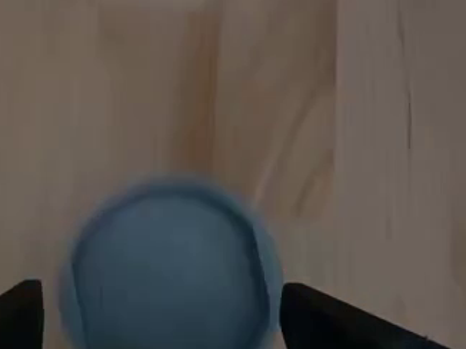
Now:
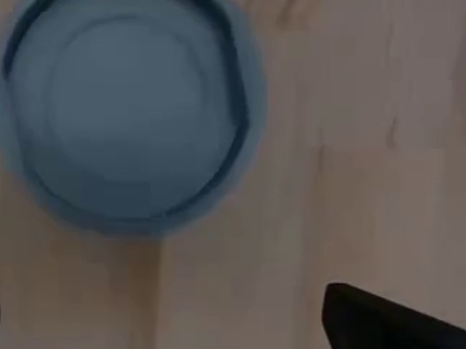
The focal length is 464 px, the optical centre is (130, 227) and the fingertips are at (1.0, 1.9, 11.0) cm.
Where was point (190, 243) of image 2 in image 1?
out of view
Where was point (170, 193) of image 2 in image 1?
out of view
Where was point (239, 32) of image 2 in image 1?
[258, 230]
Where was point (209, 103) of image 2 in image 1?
[235, 287]
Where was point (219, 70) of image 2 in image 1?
[243, 260]
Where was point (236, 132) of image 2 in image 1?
[260, 311]
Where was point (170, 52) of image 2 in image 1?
[202, 246]
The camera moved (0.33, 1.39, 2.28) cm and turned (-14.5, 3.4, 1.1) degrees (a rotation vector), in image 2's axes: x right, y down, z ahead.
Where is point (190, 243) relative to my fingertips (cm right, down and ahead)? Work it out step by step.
In image 1: out of view, so can't triangulate
Depth by eye ≈ 14.5 cm
Right of the camera = (x - centre x) · depth / focal length = (190 - 130) · 14.5 / 464 = 1.9 cm
Down from the camera = (y - centre y) · depth / focal length = (243 - 227) · 14.5 / 464 = 0.5 cm
From the fingertips = (right, down, depth) - fingertips = (1.9, 0.5, 14.5) - (1.0, 1.9, 11.0) = (0.9, -1.4, 3.5) cm
If I closed now, would that point be between the fingertips? no
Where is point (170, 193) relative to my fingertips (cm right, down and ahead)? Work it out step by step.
In image 1: out of view, so can't triangulate
Depth by eye ≈ 11.9 cm
Right of the camera = (x - centre x) · depth / focal length = (170 - 130) · 11.9 / 464 = 1.0 cm
Down from the camera = (y - centre y) · depth / focal length = (193 - 227) · 11.9 / 464 = -0.9 cm
From the fingertips = (right, down, depth) - fingertips = (1.0, -0.9, 11.9) - (1.0, 1.9, 11.0) = (0.0, -2.8, 0.9) cm
If I closed now, would that point be between the fingertips? no
